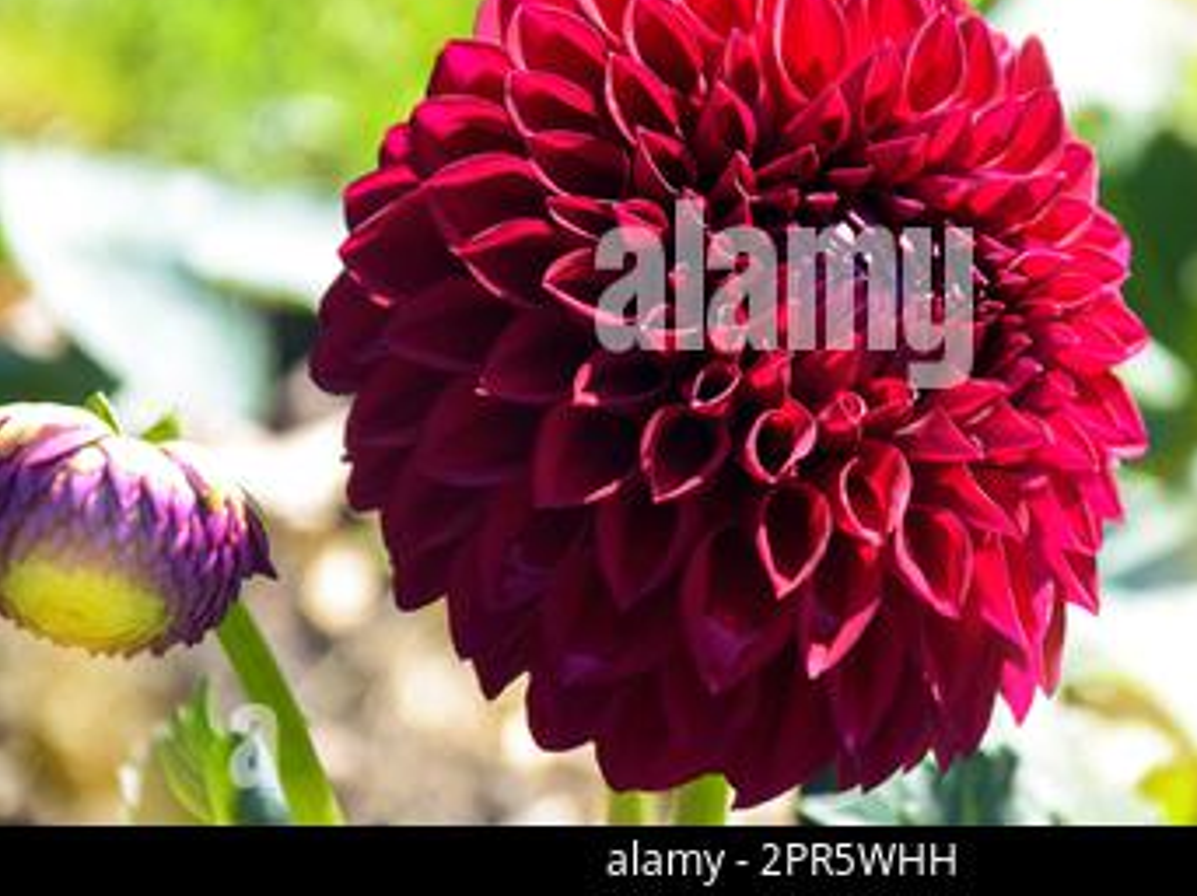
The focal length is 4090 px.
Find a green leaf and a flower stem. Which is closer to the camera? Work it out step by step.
Green leaf: at (929, 796), depth: about 57.6 cm
Flower stem: at (288, 719), depth: about 52.3 cm
Depths: 52.3 < 57.6
Closer: flower stem
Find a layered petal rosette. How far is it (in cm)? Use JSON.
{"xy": [719, 456], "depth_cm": 47.1}
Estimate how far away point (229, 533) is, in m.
0.487
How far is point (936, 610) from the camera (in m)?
0.472
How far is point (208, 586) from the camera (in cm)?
48.6
